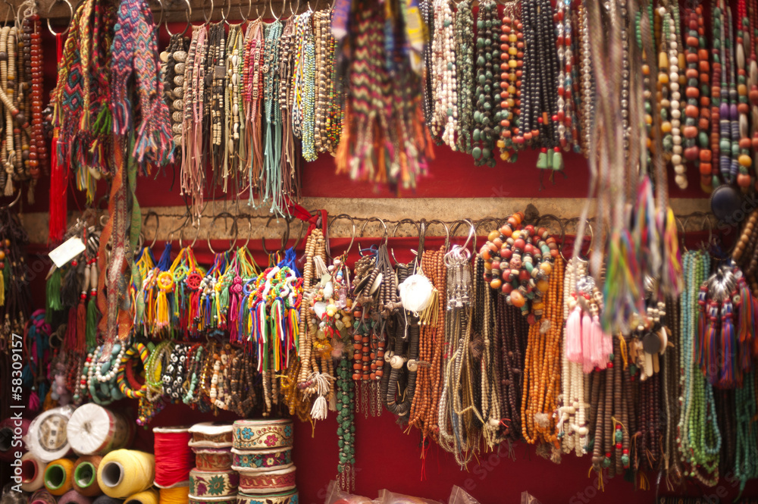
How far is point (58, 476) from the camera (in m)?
3.21
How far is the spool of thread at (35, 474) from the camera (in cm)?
325.6
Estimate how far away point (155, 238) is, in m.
3.46
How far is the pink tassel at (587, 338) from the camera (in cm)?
251.6
